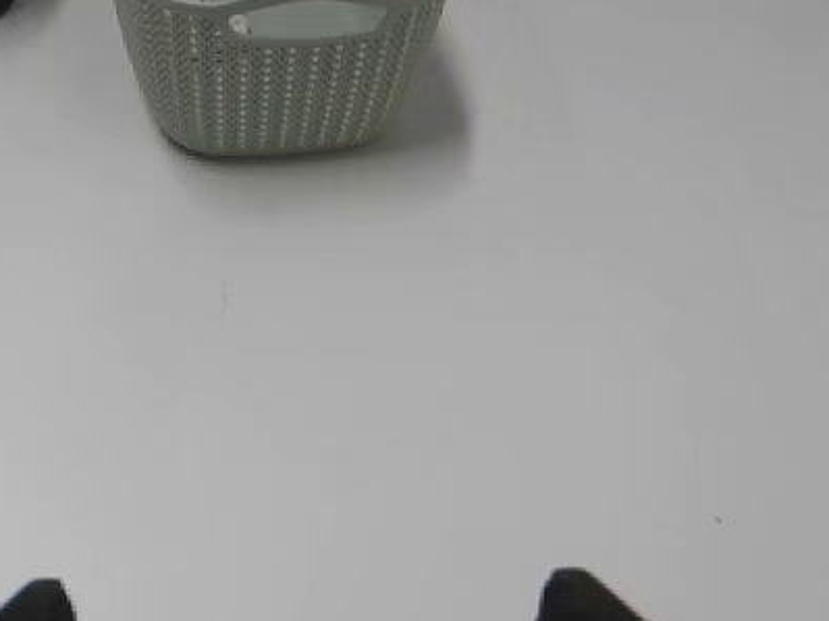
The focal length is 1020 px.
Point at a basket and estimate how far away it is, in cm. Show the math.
Position in the image: (248, 65)
Opposite edges: (136, 68), (414, 68)
Span in the image = 414 - 136 = 278 px
Physical span ≈ 12.6 cm
Depth = focal length * physical span / span in the image = 1020 * 12.6 / 278 = 46.2 cm
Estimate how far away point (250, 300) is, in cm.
44.4
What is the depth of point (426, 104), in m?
0.530
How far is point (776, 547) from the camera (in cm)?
39.5
